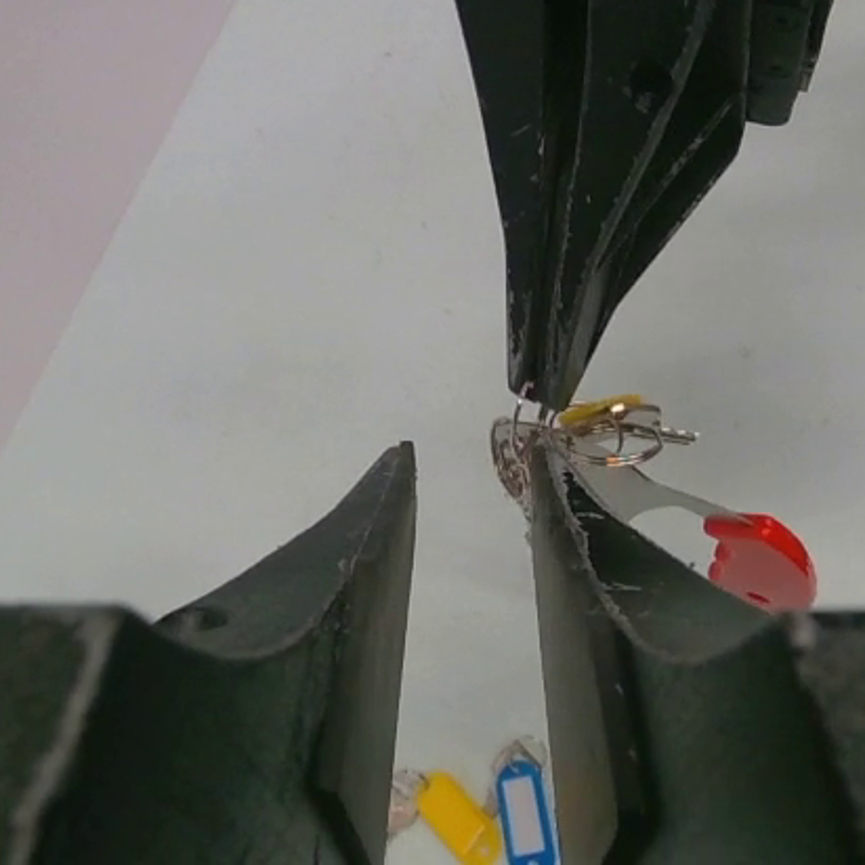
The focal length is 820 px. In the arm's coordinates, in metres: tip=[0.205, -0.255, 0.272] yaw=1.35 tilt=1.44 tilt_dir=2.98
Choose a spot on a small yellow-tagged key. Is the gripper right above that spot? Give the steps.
Small yellow-tagged key: at (446, 807)
Going straight down, the gripper lands at: (735, 691)
Gap right in the picture ~ -0.136 m
Gap up in the picture ~ -0.041 m
Picture right, in the arm's axes = (cos(yaw), sin(yaw)) = (cos(1.35), sin(1.35)) = (0.219, 0.976)
Picture up, in the arm's axes = (-sin(yaw), cos(yaw)) = (-0.976, 0.219)
Move = gap right * picture right + gap up * picture up = -0.136 * (0.219, 0.976) + (-0.041) * (-0.976, 0.219) = (0.010, -0.142) m
New position = tip + move = (0.205, -0.255) + (0.010, -0.142) = (0.215, -0.397) m
Length of the move = sqrt(0.010**2 + (-0.142)**2) = 0.142 m
Lined up (within 0.02 m)? 0.142 >= 0.02, so no
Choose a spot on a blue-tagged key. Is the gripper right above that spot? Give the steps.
Blue-tagged key: at (521, 792)
Going straight down, the gripper lands at: (735, 691)
Gap right in the picture ~ -0.100 m
Gap up in the picture ~ -0.036 m
Picture right, in the arm's axes = (cos(yaw), sin(yaw)) = (cos(1.35), sin(1.35)) = (0.219, 0.976)
Picture up, in the arm's axes = (-sin(yaw), cos(yaw)) = (-0.976, 0.219)
Move = gap right * picture right + gap up * picture up = -0.100 * (0.219, 0.976) + (-0.036) * (-0.976, 0.219) = (0.013, -0.105) m
New position = tip + move = (0.205, -0.255) + (0.013, -0.105) = (0.218, -0.360) m
Length of the move = sqrt(0.013**2 + (-0.105)**2) = 0.106 m
Lined up (within 0.02 m)? 0.106 >= 0.02, so no
